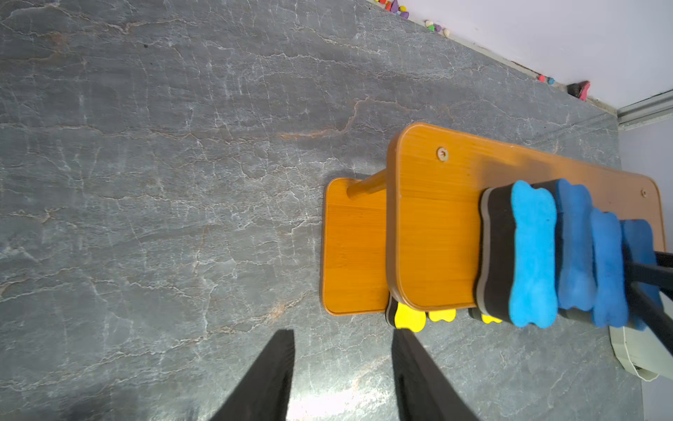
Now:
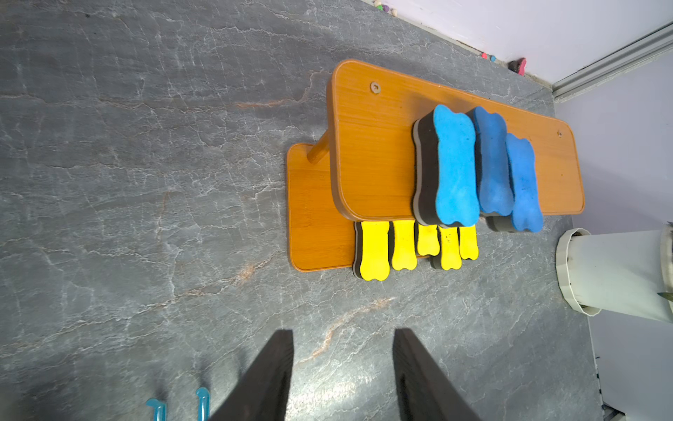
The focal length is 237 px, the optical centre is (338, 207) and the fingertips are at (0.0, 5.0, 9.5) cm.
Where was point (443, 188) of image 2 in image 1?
[518, 284]
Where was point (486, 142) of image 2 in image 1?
[569, 223]
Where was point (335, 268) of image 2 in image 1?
[367, 312]
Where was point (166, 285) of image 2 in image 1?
[199, 321]
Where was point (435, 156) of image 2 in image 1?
[510, 244]
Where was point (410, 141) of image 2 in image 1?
[476, 214]
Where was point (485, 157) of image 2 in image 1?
[567, 241]
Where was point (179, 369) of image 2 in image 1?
[206, 408]
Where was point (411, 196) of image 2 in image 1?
[474, 280]
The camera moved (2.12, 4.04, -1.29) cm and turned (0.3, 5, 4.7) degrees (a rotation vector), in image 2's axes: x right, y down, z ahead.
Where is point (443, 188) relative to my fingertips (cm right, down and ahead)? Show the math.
In image 1: (518, 284)
Lens distortion: small
With the camera's turn undone = (518, 284) rotated by (-0.3, -5, -4.7) degrees = (493, 267)
Disparity in y = 267 − 188 = 79 px
Pixels from centre = 267 − 207 = 60 px
Depth = (focal length × move down − pixels from centre × move ahead) / disparity = (237 × 4.04 − 60 × (-1.29)) / 79 = (957.48 − (-77.4)) / 79 = 1034.88 / 79 = 13.1 cm
Right of the camera = (x − centre x) × depth / focal length = (443 − 338) × 13.1 / 237 = 5.8 cm
Down from the camera = (y − centre y) × depth / focal length = (188 − 207) × 13.1 / 237 = -1.1 cm
From the fingertips = (right, down, depth) − fingertips = (5.8, -1.1, 13.1) − (0.0, 5.0, 9.5) = (5.8, -6.1, 3.6) cm
Between the fingers? no
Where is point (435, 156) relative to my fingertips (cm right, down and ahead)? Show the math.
In image 1: (510, 244)
Lens distortion: small, but non-square pixels can throw off triangulation
Depth ≈ 14.5 cm
Right of the camera ≈ 5.9 cm
Down from the camera ≈ -2.9 cm
From the fingertips = (right, down, depth) − fingertips = (5.9, -2.9, 14.5) − (0.0, 5.0, 9.5) = (5.9, -7.9, 5.0) cm
Between the fingers? no
